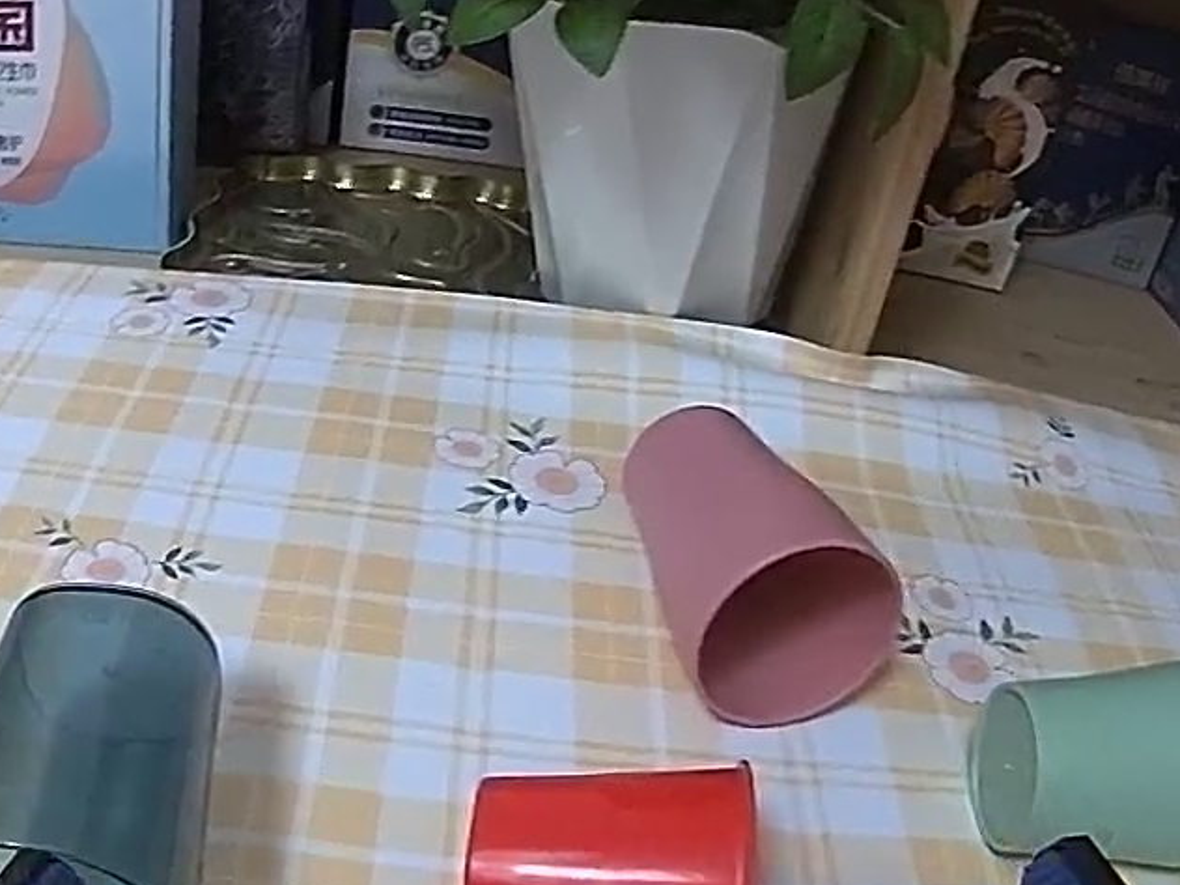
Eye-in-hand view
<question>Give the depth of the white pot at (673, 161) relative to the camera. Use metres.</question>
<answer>Roughly 0.491 metres.</answer>
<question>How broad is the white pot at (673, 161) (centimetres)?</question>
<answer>Roughly 13.5 centimetres.</answer>
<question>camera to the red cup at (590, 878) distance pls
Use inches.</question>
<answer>Roughly 9.8 inches.</answer>
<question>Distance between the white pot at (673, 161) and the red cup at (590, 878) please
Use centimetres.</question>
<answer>Roughly 34.3 centimetres.</answer>
